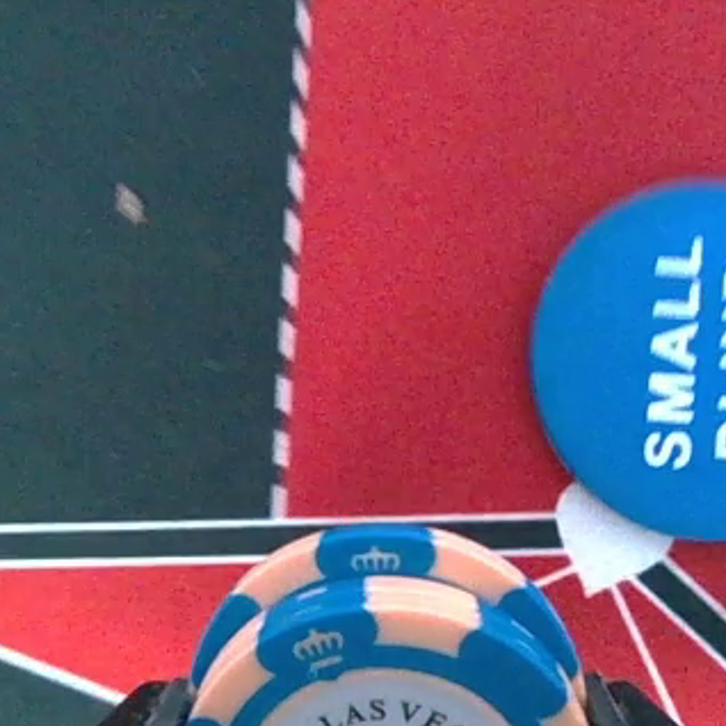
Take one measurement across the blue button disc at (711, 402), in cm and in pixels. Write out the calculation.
Physical span ≈ 4.8 cm
Edges: (711, 181), (711, 539)
Span in the image = 539 - 181 = 358 px
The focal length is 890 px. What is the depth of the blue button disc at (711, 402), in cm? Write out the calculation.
Distance = focal length · physical span / span in the image = 890 · 4.8 / 358 = 11.9 cm
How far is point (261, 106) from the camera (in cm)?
12.3
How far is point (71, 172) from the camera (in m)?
0.12
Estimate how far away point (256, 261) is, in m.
0.12
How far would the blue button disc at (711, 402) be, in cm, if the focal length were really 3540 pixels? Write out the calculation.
Distance = focal length · physical span / span in the image = 3540 · 4.8 / 358 = 47.5 cm
